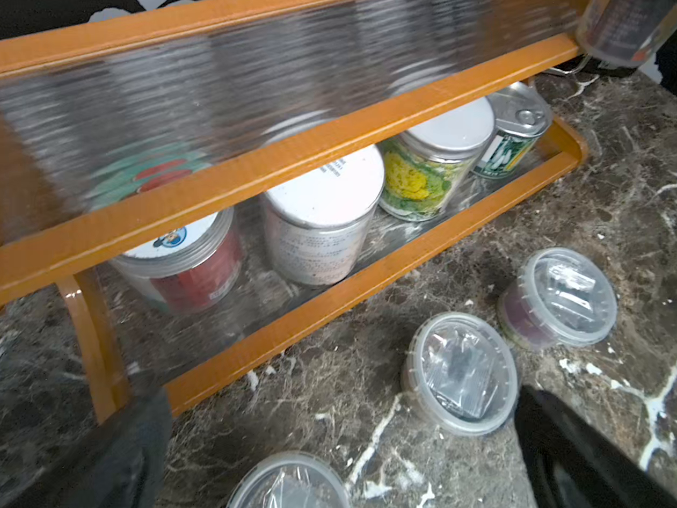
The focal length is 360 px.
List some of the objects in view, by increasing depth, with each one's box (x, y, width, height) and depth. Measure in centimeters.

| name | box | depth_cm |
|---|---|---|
| white lidded can | [260, 146, 124, 140] | 21.7 |
| silver tin can | [473, 82, 80, 97] | 34.6 |

